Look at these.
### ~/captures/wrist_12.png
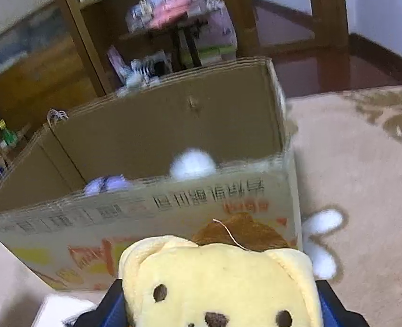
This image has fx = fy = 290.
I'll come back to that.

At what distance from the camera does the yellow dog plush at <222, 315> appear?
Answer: 85 mm
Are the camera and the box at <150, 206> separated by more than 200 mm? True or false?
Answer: false
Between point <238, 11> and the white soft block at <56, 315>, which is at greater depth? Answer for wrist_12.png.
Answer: point <238, 11>
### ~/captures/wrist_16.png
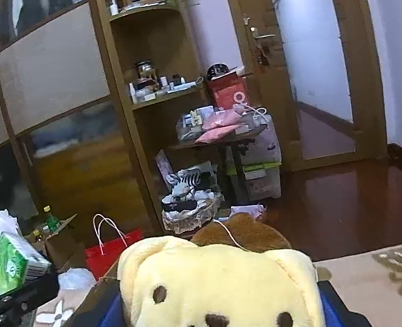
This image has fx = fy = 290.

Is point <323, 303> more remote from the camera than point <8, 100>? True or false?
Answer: false
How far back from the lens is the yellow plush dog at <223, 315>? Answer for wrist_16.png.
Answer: 82 mm
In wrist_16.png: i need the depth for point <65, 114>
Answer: 1326 mm
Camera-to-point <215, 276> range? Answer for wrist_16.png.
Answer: 92 mm
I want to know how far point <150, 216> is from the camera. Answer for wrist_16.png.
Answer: 1424 mm
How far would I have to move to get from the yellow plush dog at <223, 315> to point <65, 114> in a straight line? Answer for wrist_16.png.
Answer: 1447 mm
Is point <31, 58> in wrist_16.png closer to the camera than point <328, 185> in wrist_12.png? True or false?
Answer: false
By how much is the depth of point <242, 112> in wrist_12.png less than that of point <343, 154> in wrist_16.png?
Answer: 1622 mm
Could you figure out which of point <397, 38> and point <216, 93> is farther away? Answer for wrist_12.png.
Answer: point <397, 38>
